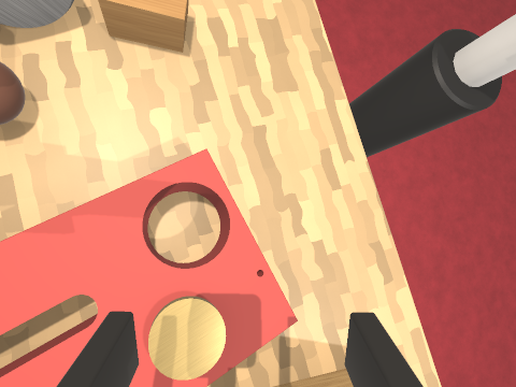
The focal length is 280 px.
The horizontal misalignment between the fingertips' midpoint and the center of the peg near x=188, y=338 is 3 cm.
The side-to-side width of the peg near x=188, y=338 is 4 cm.
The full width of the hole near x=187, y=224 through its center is 5 cm.
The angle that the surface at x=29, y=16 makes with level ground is 90 deg.
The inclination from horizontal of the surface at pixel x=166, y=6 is 0 deg.
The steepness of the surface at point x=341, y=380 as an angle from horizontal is 90 deg.
